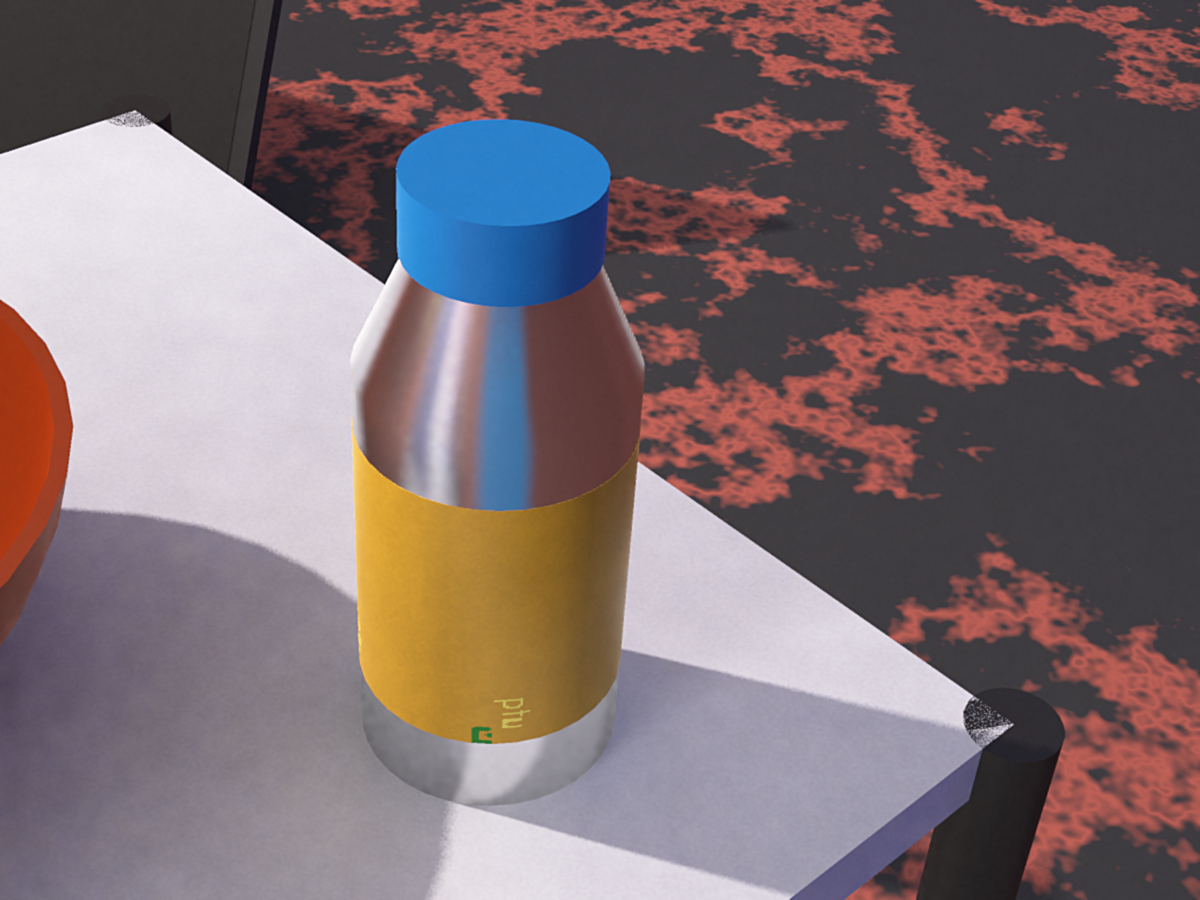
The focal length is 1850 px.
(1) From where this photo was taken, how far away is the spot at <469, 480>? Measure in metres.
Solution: 0.266 meters.
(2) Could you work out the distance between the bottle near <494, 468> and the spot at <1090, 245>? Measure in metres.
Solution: 0.726 meters.
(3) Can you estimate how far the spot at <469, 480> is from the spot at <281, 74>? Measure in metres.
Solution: 0.808 meters.
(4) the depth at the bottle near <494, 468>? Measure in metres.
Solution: 0.264 meters.
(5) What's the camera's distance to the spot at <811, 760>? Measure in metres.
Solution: 0.321 meters.
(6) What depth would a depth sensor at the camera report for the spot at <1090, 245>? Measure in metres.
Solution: 0.933 meters.
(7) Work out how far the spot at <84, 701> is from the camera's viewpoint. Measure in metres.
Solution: 0.322 meters.
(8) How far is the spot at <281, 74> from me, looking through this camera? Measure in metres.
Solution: 1.029 meters.
